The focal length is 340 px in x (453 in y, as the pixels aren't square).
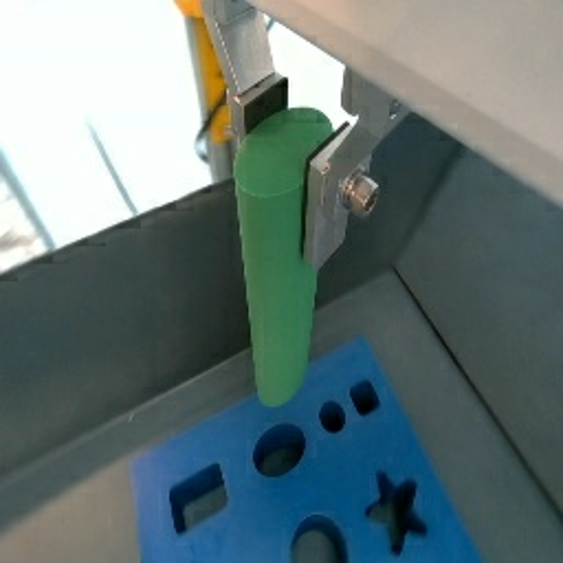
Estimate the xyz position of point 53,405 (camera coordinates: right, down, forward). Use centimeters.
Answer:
(-20.9, 8.8, 32.1)

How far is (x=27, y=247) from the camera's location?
30.3cm

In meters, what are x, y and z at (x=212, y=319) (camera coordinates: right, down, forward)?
(-0.066, 0.030, 0.359)

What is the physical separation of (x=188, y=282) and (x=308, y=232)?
0.23 metres

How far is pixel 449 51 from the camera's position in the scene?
0.209 feet

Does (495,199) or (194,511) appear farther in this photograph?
(495,199)

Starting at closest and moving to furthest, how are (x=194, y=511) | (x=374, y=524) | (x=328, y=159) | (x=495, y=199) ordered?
(x=328, y=159) → (x=374, y=524) → (x=194, y=511) → (x=495, y=199)

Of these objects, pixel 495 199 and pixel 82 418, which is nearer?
pixel 82 418

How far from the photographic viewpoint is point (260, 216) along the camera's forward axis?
4.81 inches

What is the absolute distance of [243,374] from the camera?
14.88 inches

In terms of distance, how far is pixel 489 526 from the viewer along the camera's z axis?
0.30 metres

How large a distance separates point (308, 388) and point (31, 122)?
29.7 cm

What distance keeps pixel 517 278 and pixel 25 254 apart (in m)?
0.47

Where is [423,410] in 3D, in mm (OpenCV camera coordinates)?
(154, 100, 354)

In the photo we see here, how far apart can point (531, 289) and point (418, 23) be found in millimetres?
351

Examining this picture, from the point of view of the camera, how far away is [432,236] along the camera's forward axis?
1.339ft

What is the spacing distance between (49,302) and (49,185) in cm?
8.9

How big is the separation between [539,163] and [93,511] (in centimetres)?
37.7

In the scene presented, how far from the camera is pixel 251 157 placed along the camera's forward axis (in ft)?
0.41

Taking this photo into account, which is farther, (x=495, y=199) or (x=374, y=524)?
(x=495, y=199)

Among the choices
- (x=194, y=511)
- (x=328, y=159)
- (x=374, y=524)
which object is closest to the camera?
(x=328, y=159)

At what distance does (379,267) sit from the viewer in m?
0.43

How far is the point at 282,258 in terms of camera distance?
137mm
